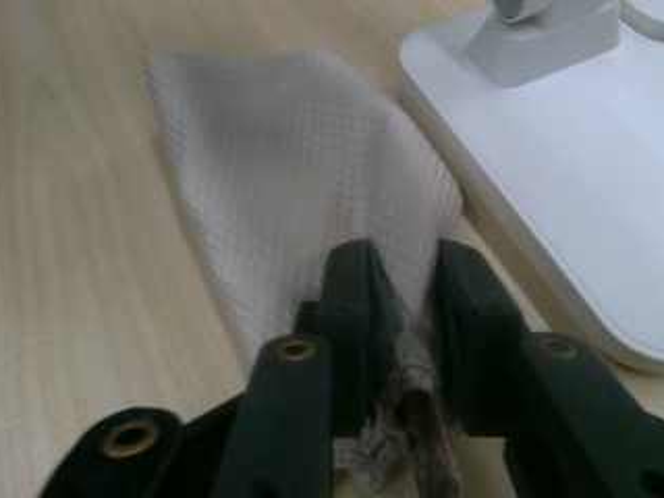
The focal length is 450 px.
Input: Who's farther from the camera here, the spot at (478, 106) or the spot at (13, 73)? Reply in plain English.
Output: Measured from the camera, the farther of the spot at (478, 106) and the spot at (13, 73) is the spot at (13, 73).
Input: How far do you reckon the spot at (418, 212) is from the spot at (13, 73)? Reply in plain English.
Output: In the real scene, the spot at (418, 212) and the spot at (13, 73) are separated by 18.1 centimeters, point to point.
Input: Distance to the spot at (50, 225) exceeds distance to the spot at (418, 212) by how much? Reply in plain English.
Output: The camera's distance to the spot at (50, 225) is greater than its distance to the spot at (418, 212) by 3.9 centimeters.
